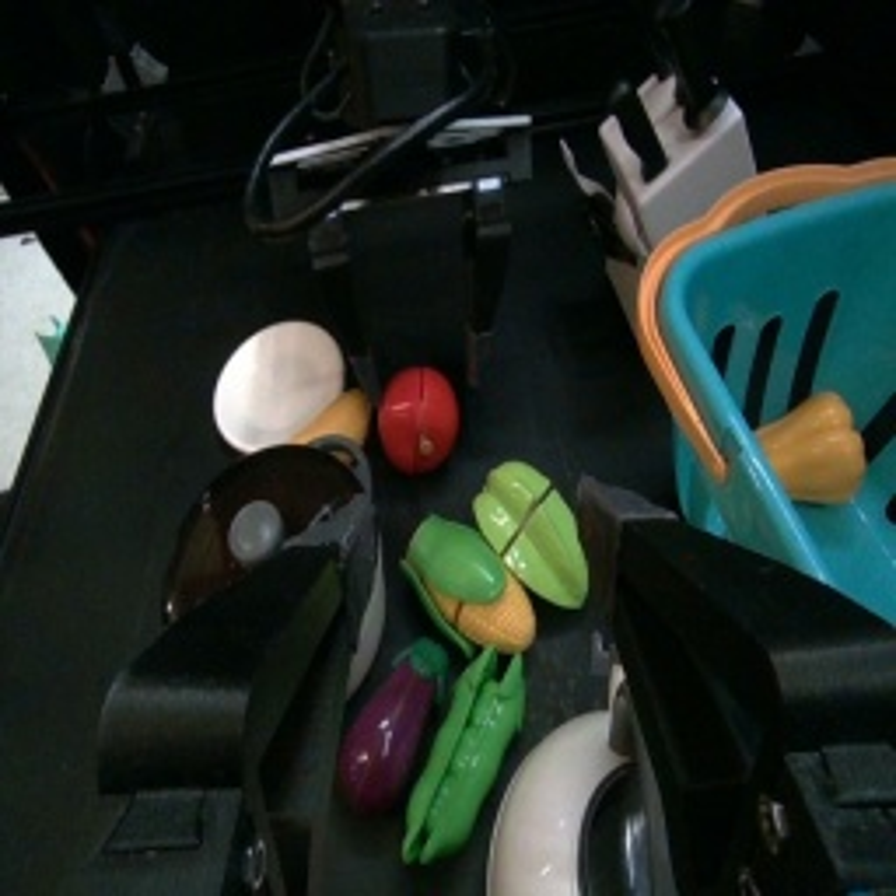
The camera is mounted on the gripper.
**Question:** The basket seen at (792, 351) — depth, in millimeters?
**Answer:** 321 mm

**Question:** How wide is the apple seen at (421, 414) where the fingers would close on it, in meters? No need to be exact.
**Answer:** 0.05 m

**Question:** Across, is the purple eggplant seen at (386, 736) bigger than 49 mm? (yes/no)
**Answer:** no

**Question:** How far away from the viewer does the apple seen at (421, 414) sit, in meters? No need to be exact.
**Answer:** 0.36 m

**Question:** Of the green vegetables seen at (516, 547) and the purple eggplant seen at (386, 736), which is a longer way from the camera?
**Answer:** the green vegetables

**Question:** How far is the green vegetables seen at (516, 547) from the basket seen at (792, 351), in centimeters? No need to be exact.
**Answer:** 19 cm

